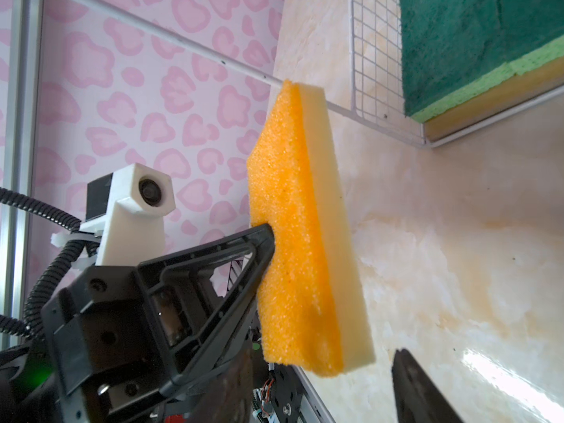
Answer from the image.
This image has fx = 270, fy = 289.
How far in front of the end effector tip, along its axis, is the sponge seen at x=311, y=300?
0.018 metres.
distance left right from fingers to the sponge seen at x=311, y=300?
Left by 0.003 metres.
